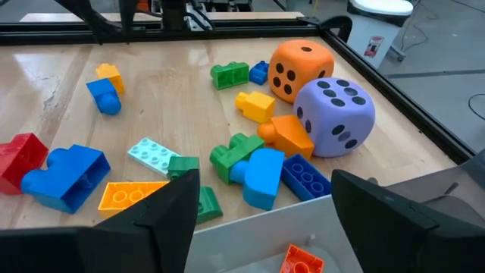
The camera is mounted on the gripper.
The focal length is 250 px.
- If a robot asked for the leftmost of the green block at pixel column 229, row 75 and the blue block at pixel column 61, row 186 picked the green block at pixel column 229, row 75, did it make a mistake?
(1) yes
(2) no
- (1)
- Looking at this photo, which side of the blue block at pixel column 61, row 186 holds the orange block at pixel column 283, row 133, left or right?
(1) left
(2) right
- (2)
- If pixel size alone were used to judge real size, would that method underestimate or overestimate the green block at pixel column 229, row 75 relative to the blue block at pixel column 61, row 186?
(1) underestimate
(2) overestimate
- (1)
